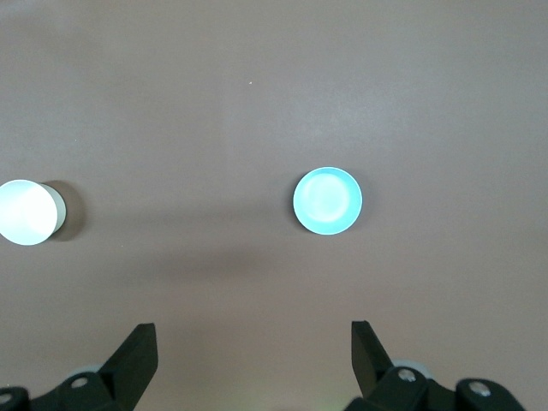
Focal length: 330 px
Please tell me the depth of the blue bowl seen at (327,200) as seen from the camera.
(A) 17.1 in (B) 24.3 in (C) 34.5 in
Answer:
B
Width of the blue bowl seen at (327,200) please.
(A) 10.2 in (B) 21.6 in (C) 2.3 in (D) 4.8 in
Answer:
D
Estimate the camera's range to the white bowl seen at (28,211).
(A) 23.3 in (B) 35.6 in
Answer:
A
